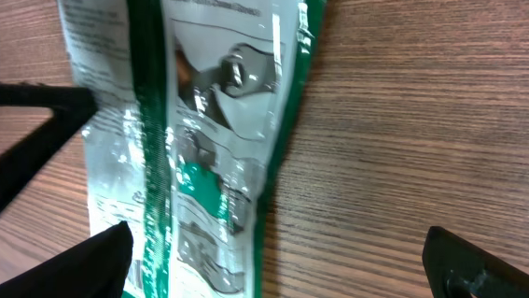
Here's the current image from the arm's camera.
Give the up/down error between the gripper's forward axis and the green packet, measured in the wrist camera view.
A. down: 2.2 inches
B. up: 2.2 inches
B
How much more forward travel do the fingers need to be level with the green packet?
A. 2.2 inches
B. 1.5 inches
A
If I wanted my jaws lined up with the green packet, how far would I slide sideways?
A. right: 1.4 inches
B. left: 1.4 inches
B
